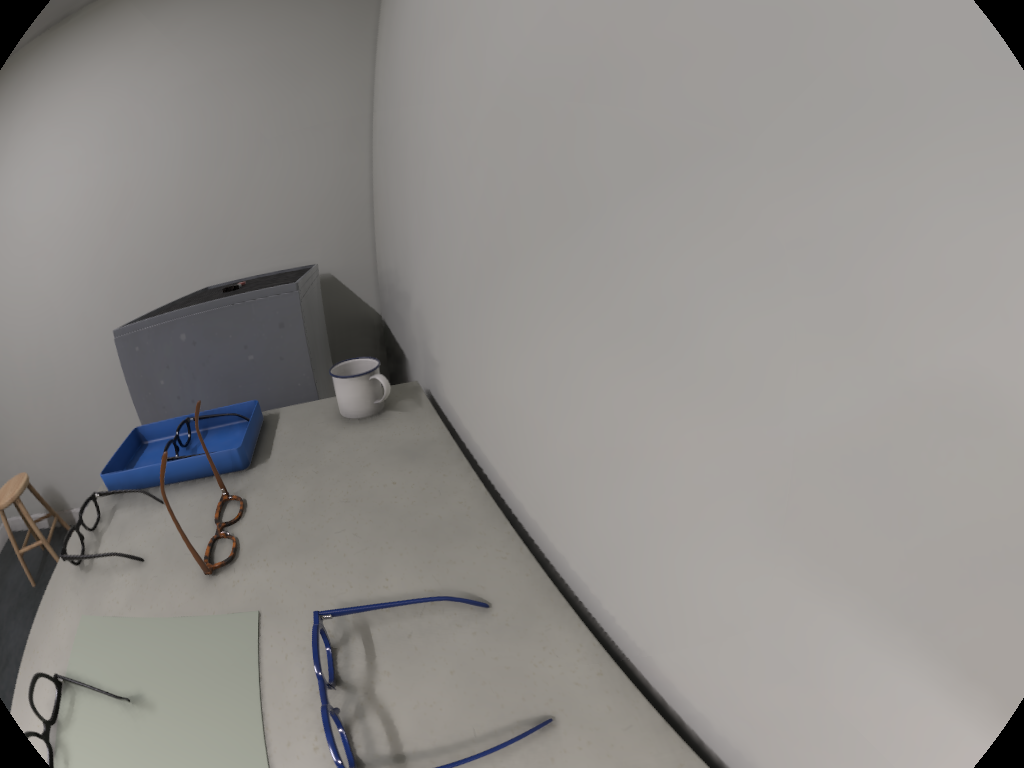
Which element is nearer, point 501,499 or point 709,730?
point 709,730

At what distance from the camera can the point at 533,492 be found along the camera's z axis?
13.50 inches

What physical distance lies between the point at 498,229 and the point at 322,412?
46.6 cm

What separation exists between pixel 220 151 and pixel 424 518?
1.478m

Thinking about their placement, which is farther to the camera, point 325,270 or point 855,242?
point 325,270

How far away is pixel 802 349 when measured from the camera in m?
0.101

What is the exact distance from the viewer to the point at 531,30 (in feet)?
0.599

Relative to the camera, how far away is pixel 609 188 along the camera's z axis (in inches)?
6.82

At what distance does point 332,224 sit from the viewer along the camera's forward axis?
115.8 centimetres

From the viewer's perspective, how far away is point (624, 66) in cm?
13.2

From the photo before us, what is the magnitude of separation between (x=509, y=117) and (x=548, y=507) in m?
0.344

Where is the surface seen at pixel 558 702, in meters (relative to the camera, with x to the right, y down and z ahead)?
(0.033, 0.225, 0.185)

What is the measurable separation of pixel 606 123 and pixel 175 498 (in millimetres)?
633

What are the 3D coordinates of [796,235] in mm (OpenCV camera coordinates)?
(101, -53, 93)

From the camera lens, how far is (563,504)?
291 millimetres

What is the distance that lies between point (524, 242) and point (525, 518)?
0.914ft

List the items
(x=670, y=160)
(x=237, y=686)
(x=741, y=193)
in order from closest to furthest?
(x=741, y=193), (x=670, y=160), (x=237, y=686)

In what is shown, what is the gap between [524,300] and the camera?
287 millimetres

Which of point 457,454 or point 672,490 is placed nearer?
point 672,490

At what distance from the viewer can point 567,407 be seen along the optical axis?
0.851 ft

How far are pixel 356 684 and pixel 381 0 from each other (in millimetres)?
1935

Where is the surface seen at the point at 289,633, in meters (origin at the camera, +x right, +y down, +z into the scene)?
(-0.190, 0.213, 0.216)

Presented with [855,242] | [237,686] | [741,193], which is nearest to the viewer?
[855,242]
